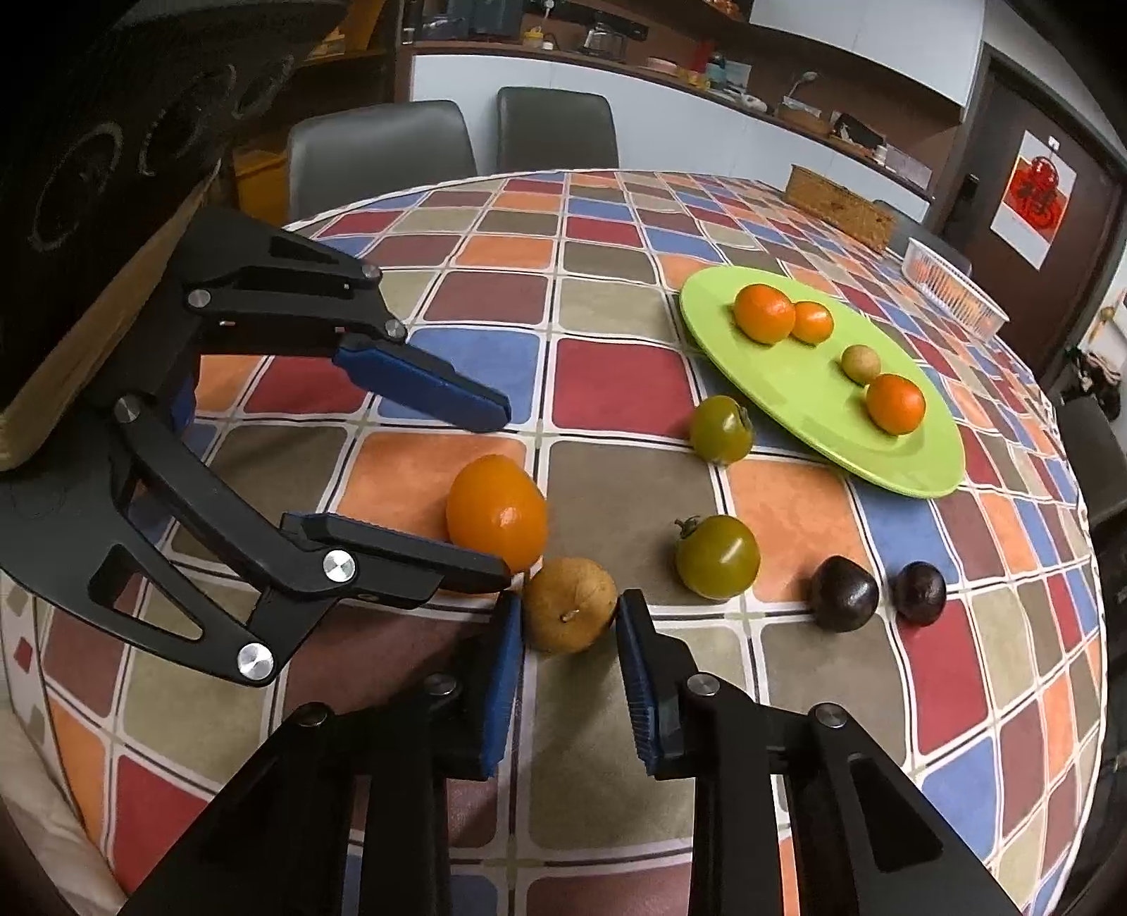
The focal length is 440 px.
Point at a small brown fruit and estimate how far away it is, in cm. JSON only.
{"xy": [569, 599], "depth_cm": 10.5}
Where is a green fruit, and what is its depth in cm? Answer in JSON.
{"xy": [718, 552], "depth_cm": 12.6}
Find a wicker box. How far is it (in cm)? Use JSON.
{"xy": [811, 192], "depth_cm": 65.9}
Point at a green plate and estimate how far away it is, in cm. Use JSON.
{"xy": [800, 382], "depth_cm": 22.4}
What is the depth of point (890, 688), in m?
0.122
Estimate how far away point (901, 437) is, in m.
0.211
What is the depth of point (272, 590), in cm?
7.2
